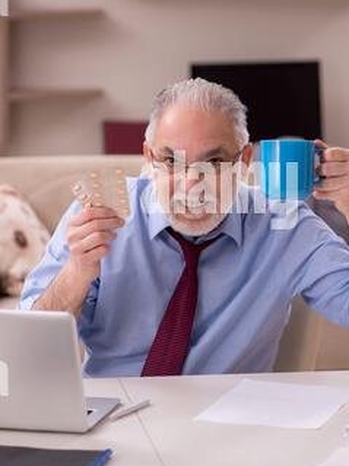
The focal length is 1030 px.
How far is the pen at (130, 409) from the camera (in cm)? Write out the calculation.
Opposite edges: (109, 418), (150, 401)
Physical size across the line of sight ≈ 6.3 cm
Apparent size = sqrt((150 - 109)^2 + (418 - 401)^2) = 44 px
Depth = focal length * physical size / apparent size = 1030 * 6.3 / 44 = 147.5 cm
